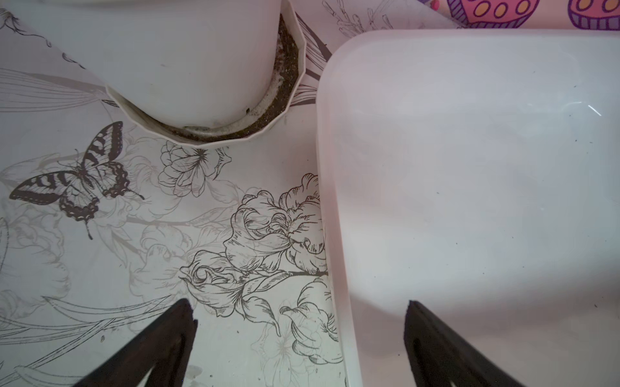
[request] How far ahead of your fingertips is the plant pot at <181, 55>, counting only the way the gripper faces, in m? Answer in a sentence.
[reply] The axial distance from the jaws to the plant pot at <181, 55> is 0.051 m.
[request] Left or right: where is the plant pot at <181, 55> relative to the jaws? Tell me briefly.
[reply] The plant pot at <181, 55> lies to the gripper's left.
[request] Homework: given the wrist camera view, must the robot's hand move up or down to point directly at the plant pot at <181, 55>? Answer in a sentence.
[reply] In the camera picture, the vertical way to aim at the plant pot at <181, 55> is up.
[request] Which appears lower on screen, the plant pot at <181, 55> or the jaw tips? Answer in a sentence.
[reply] The jaw tips are lower in the picture.
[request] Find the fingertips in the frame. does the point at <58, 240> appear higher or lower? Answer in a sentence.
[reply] In the frame, the point at <58, 240> appears higher than the fingertips.
